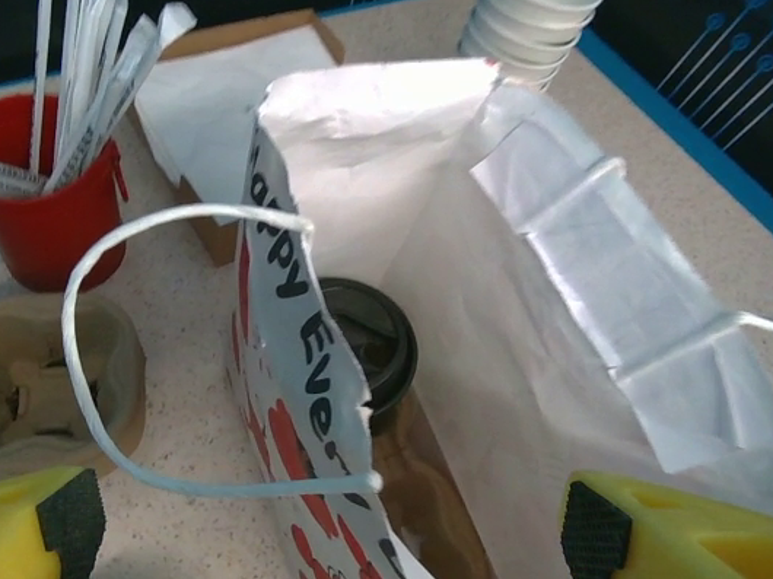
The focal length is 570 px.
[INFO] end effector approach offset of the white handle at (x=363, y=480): 1.3 in.
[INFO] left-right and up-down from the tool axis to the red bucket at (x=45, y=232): Left 7.2 in, down 2.4 in.
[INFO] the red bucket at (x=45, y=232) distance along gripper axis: 10.7 in.
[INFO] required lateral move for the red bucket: Left.
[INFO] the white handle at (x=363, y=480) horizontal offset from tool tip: Right 0.3 in.
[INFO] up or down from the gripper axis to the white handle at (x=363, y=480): Down.
